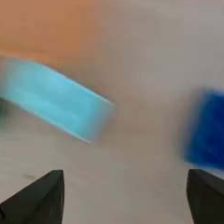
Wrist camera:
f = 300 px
**Question:** Depth of the blue block at pixel (218, 130) from the viewer in centimetres? Just the number.
**Answer:** 20.2

**Question:** what is distance of the teal card at pixel (57, 100) to the camera
Answer in centimetres. Just the number.
**Answer:** 20.2

**Question:** Would you say the surface at (98, 3) sits under 11 centimetres away from the camera? Write 1 for yes and 0 for no.
**Answer:** 0

